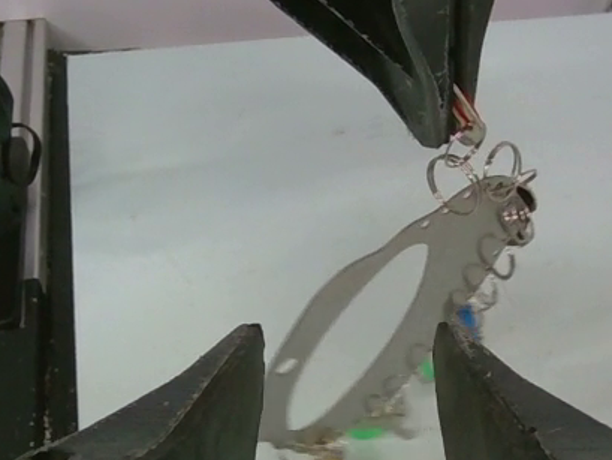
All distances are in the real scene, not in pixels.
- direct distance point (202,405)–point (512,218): 15 cm.
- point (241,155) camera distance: 58 cm.
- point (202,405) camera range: 9 cm.
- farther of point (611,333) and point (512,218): Point (611,333).
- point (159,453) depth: 8 cm.
